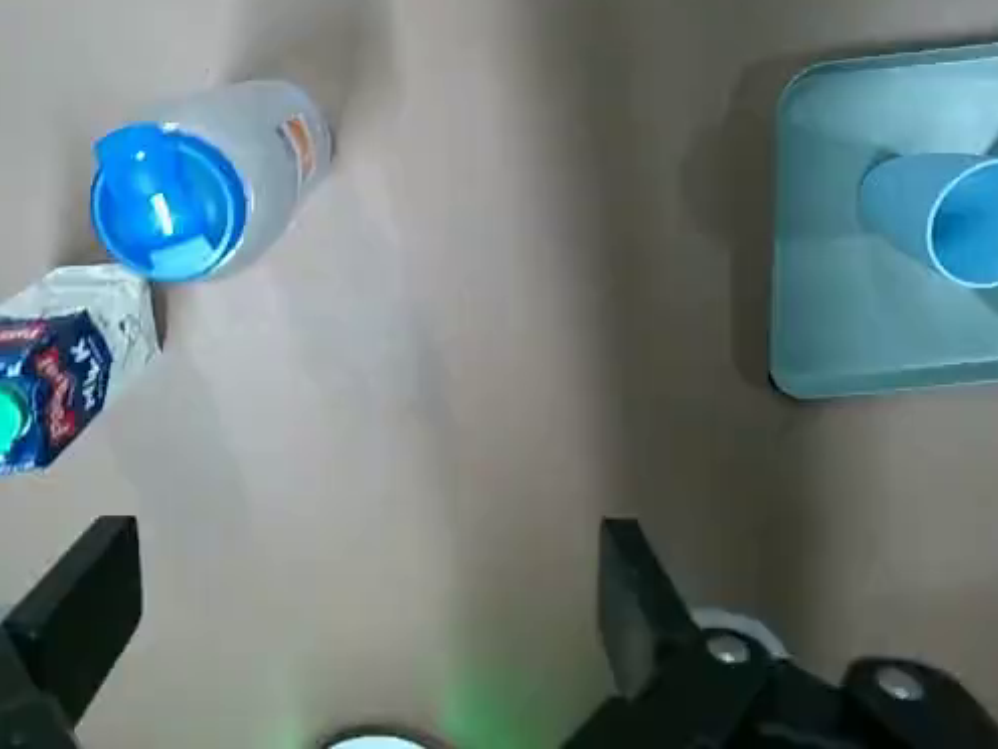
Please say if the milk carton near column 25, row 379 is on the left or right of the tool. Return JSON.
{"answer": "left"}
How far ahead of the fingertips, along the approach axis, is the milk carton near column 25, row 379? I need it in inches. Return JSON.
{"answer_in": 9.7}
